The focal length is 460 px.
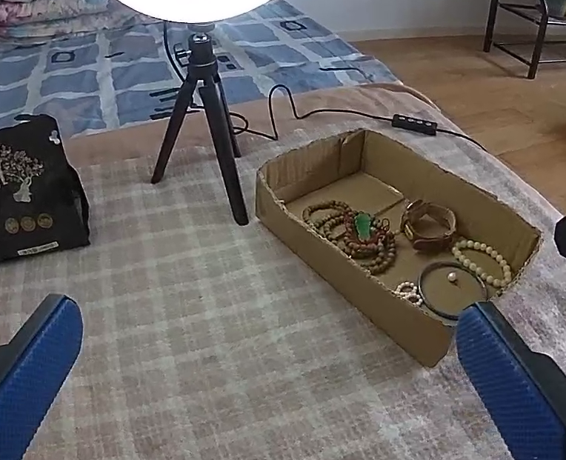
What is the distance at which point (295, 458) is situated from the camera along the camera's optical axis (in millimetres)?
304

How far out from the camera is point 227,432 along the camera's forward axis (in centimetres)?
31.8

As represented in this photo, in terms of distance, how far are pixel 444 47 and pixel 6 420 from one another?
7.188 ft

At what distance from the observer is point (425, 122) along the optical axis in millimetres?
651

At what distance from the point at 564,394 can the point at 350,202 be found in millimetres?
445

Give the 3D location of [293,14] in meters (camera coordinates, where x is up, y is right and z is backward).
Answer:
(0.602, 0.032, -1.182)

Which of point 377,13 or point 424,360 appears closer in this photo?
point 424,360

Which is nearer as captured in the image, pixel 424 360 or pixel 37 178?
pixel 424 360

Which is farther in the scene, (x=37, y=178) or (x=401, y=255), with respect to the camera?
(x=401, y=255)

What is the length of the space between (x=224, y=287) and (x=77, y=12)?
963 mm

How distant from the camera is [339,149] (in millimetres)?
528

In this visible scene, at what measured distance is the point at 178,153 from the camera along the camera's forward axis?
1.956 feet

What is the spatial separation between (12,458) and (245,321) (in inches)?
13.03

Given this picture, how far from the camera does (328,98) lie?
2.379ft

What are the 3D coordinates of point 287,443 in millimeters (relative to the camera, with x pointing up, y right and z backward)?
(-159, 5, -313)

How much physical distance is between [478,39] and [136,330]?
7.368 feet

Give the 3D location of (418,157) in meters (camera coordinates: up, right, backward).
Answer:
(0.078, 0.151, -0.490)

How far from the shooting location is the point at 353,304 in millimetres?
411

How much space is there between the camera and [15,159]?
0.385 meters

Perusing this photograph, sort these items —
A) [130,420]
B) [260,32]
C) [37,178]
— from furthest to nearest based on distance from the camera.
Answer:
[260,32], [37,178], [130,420]

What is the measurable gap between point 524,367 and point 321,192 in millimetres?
449

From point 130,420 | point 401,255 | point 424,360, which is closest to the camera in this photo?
point 130,420

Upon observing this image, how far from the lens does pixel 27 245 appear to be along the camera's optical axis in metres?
0.426
